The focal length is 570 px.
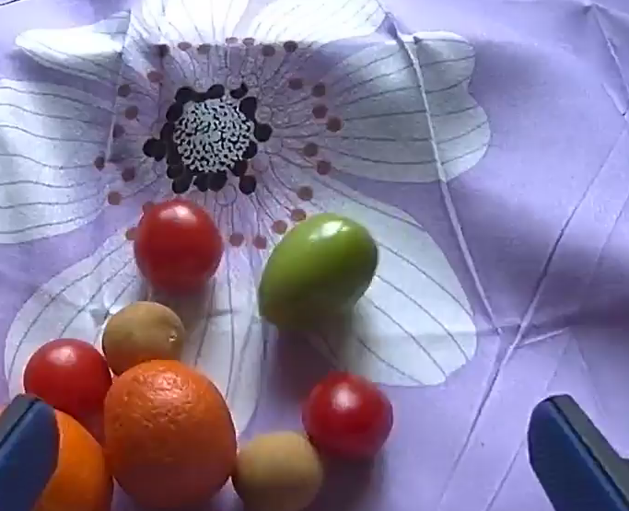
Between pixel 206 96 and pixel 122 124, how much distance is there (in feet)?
0.123

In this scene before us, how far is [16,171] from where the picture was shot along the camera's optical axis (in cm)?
20.0

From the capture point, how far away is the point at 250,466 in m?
0.151

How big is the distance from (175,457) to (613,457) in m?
0.100

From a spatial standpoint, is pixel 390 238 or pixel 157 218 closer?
pixel 157 218

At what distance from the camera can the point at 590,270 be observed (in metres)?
0.189

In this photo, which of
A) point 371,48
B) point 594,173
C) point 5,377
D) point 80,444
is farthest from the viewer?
point 371,48

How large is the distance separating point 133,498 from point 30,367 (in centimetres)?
5.2

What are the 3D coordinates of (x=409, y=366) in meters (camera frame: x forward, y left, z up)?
(0.186, -0.032, -0.037)

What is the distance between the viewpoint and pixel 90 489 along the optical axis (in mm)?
130

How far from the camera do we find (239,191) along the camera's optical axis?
222 mm

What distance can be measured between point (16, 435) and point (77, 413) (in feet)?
0.216

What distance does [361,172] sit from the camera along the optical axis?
22.7 cm

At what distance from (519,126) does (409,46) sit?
0.197 feet

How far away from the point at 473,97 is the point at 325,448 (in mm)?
162

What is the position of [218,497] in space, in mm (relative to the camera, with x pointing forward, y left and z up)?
(158, 29, -73)

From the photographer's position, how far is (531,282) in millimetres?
199

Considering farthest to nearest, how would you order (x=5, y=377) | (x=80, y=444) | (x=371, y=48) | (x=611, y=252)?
1. (x=371, y=48)
2. (x=611, y=252)
3. (x=5, y=377)
4. (x=80, y=444)

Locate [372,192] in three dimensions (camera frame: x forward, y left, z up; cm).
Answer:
(22.5, -2.3, 2.5)

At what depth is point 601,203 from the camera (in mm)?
201

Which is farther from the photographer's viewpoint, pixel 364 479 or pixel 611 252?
pixel 611 252

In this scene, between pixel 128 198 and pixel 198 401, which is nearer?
pixel 198 401

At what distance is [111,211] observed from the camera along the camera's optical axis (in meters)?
0.212
